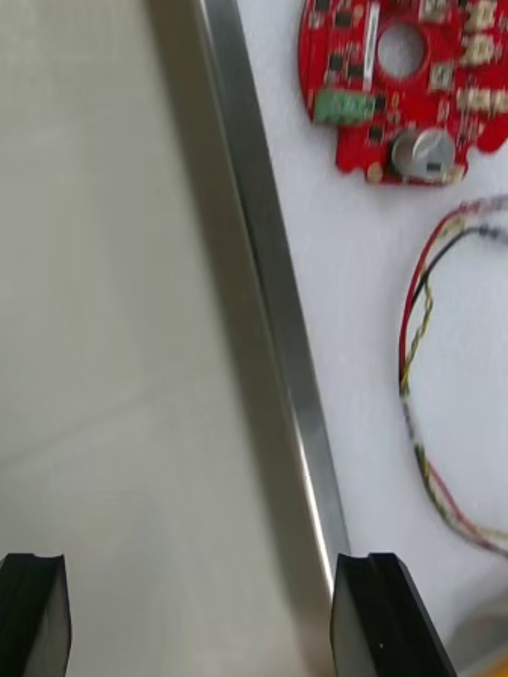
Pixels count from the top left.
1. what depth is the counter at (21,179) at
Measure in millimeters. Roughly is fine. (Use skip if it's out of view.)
approximately 169 millimeters
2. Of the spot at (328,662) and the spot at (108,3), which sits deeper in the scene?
the spot at (328,662)
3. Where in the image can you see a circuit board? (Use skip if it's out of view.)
(351,26)
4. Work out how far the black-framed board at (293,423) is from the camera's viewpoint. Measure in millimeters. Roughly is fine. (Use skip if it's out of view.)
skip
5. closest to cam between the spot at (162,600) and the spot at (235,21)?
the spot at (235,21)
